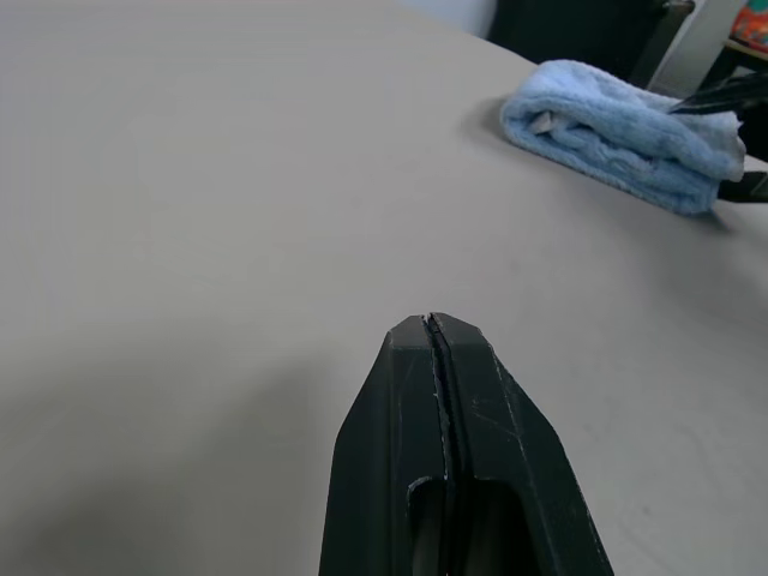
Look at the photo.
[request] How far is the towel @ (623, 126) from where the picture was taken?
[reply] ~32.9 cm
